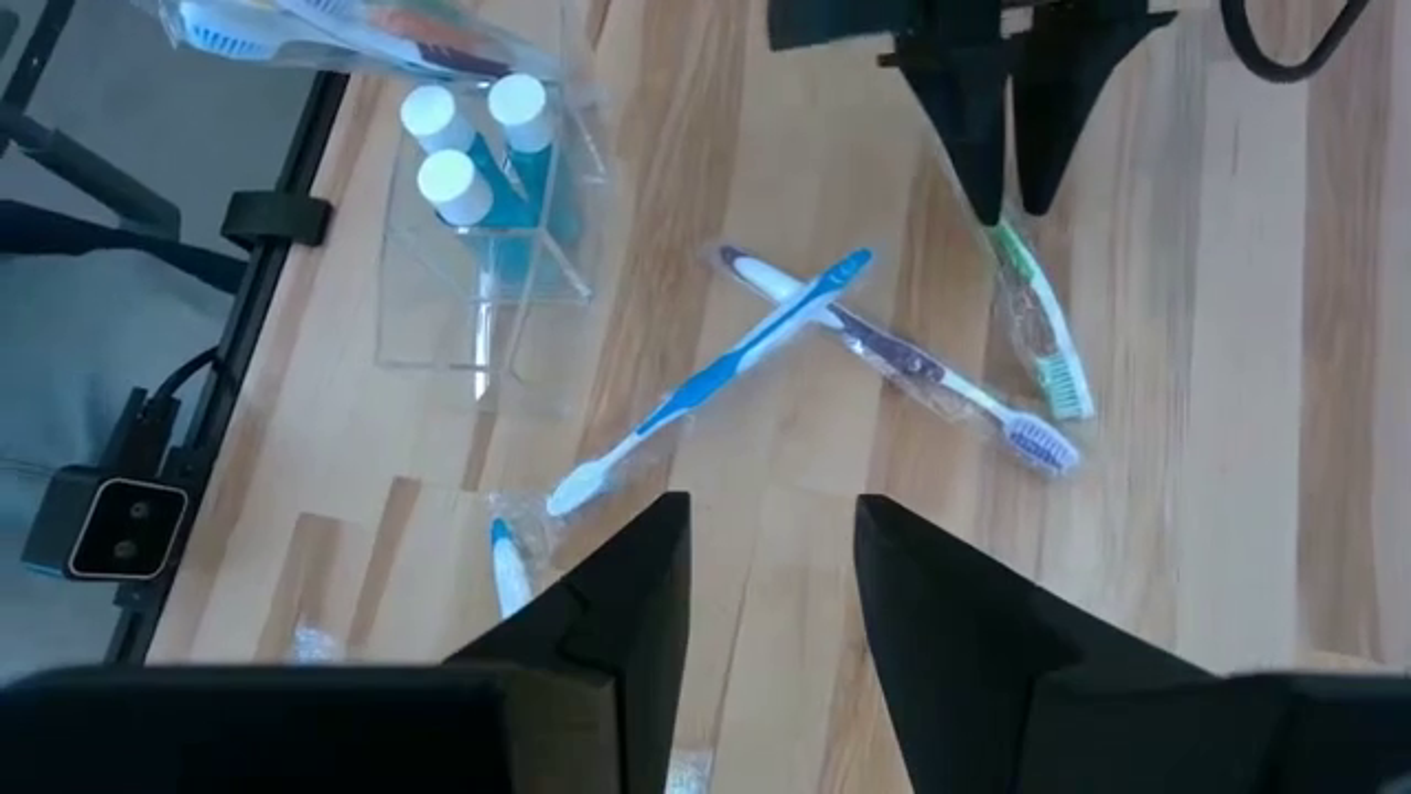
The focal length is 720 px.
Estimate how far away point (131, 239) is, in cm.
77.6
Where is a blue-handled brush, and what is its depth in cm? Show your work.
Location: (580, 486)
Endpoints: (549, 512), (869, 252)
Apparent span = sqrt((869 - 549)^2 + (512 - 252)^2) = 412 px
True span: about 18.6 cm
Distance from the camera = focal length * true span / apparent span = 720 * 18.6 / 412 = 32.5 cm
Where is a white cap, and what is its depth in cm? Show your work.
Location: (516, 91)
Endpoints: (511, 75), (529, 150)
Apparent span = sqrt((529 - 511)^2 + (150 - 75)^2) = 77 px
True span: about 2.9 cm
Distance from the camera = focal length * true span / apparent span = 720 * 2.9 / 77 = 27.1 cm
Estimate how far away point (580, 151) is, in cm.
36.9
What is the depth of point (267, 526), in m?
0.35
